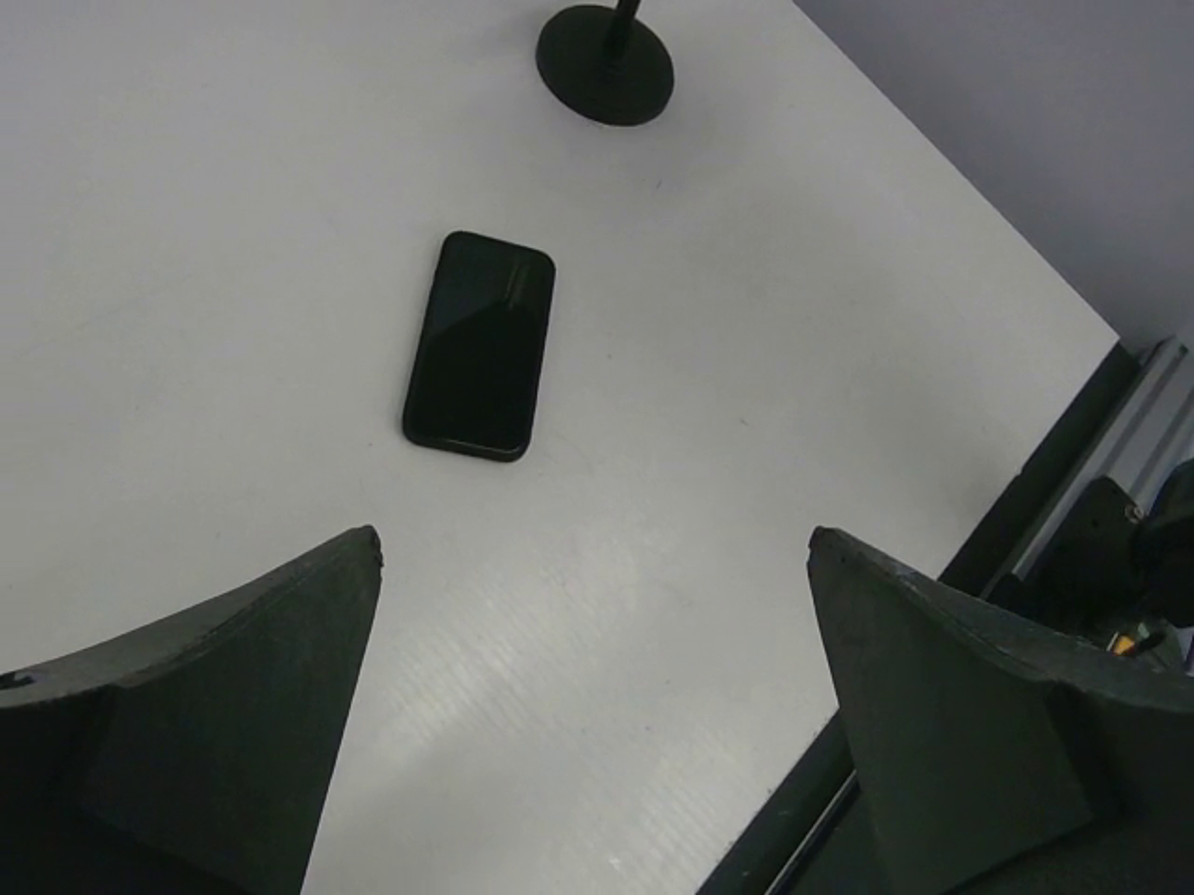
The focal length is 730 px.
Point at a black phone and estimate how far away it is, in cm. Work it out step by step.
Position in the image: (478, 358)
Opposite edges: (422, 334), (541, 358)
Apparent span = √((541 − 422)² + (358 − 334)²) = 121 px
Real span ≈ 7.3 cm
Distance = focal length × real span ÷ apparent span = 730 × 7.3 ÷ 121 = 44.0 cm
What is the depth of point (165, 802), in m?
0.08
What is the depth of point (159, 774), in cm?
7.6
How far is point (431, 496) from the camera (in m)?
0.41
